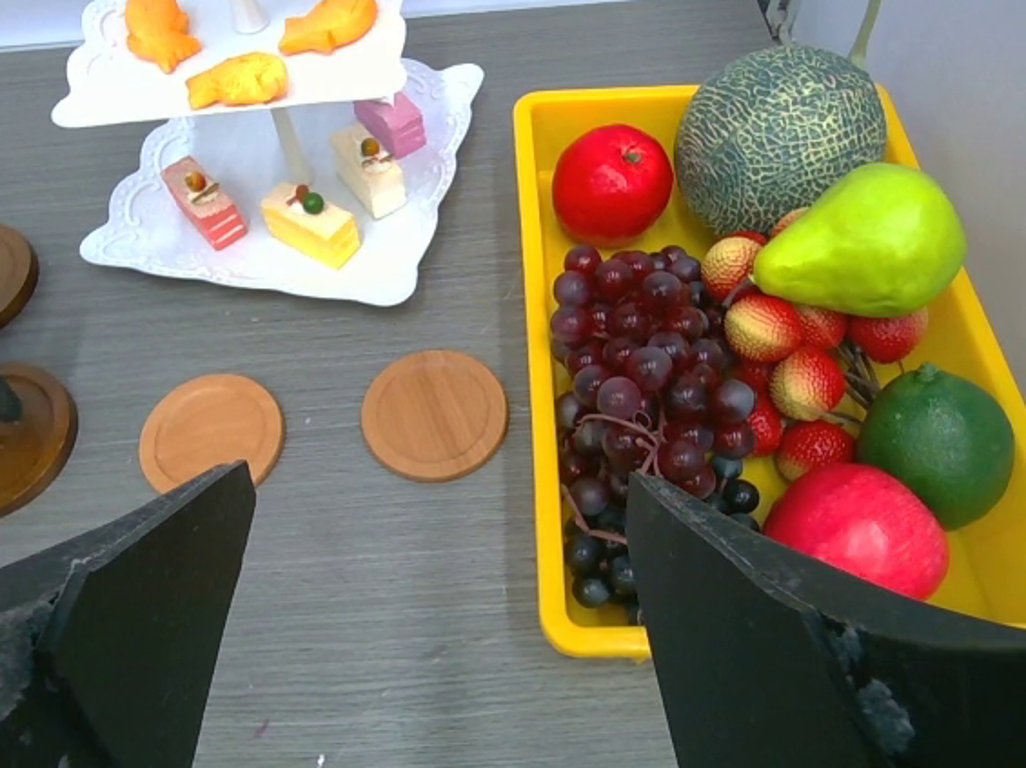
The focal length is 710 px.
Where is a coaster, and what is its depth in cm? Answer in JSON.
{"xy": [434, 414], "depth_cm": 43.3}
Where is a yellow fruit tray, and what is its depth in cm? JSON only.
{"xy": [983, 585], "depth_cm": 36.3}
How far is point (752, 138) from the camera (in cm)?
39.5
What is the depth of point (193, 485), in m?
0.131
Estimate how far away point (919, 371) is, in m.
0.336
